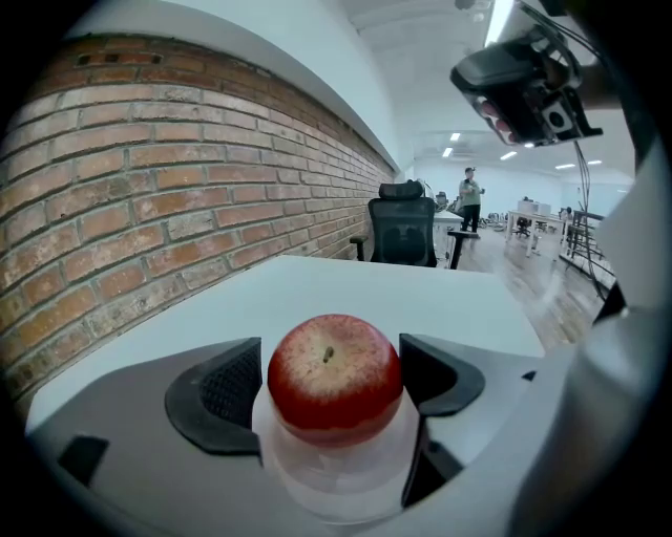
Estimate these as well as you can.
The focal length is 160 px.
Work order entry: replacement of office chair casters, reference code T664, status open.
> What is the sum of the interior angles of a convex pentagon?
540 degrees
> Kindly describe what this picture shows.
The picture shows a red apple between two black gripper fingers above a white table, with a brick wall on the left and an office containing a chair, desks and a standing person beyond.
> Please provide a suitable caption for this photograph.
A red apple rests between the jaws of a gripper in a bright office.
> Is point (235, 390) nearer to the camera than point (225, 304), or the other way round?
point (235, 390)
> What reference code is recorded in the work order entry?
The recorded reference code is T664.
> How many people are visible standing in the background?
One person
